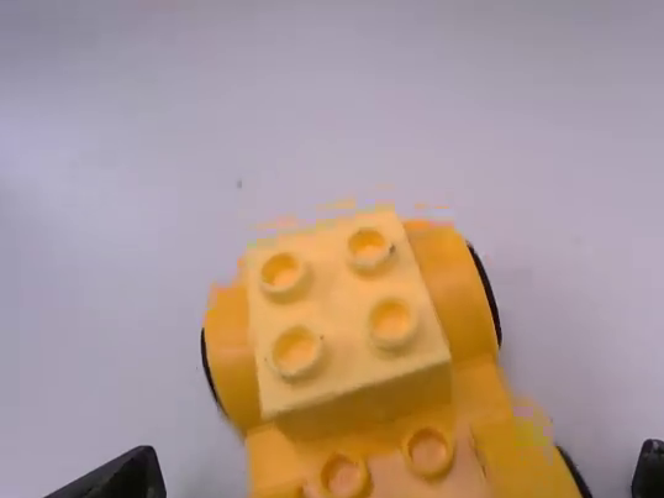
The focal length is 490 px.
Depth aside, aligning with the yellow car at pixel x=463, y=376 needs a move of 1.2cm right and 1.8cm up.
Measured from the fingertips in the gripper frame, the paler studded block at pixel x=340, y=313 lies 1.0cm left, 3.3cm up and 0.4cm forward.
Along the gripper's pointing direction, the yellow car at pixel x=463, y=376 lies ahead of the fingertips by 0.7cm.
